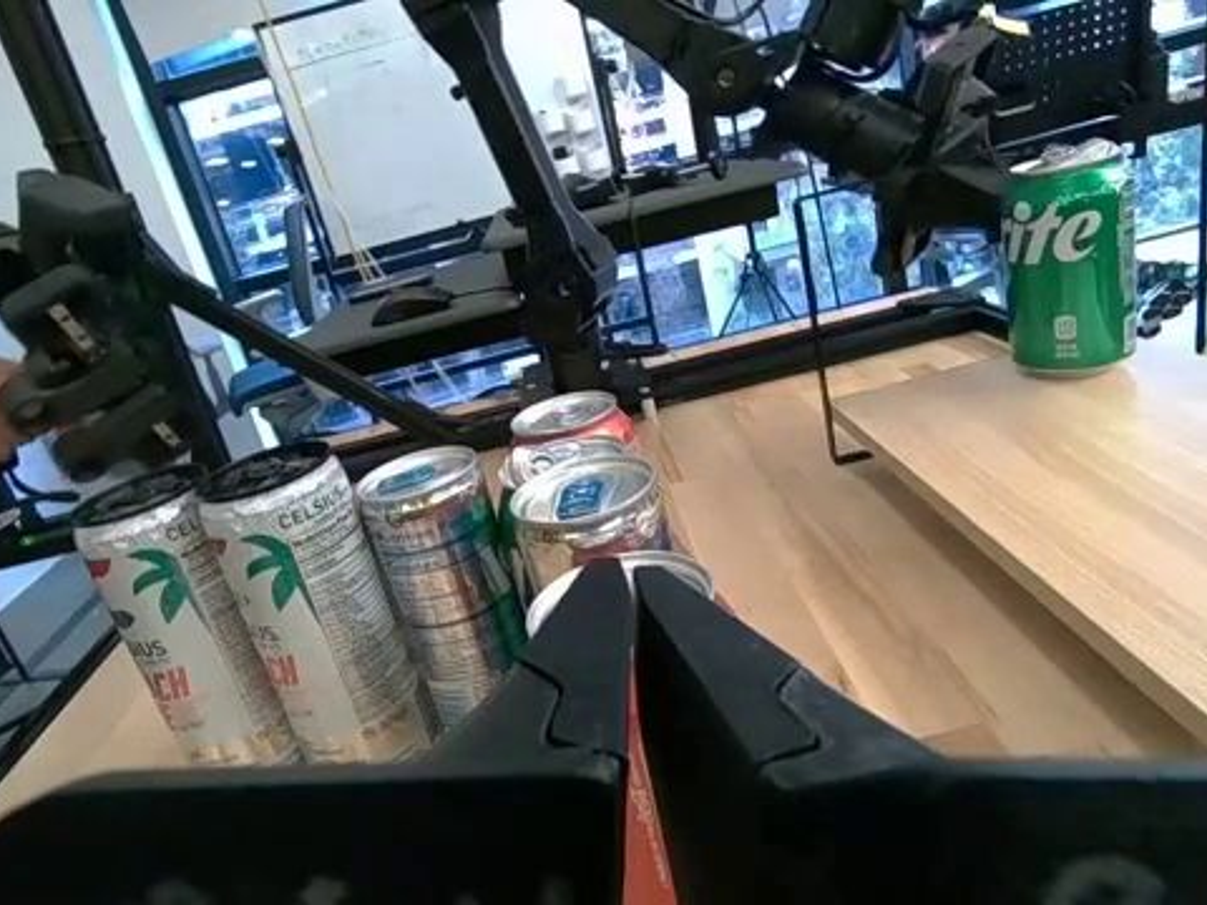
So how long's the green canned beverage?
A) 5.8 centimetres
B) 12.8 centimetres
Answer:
B) 12.8 centimetres
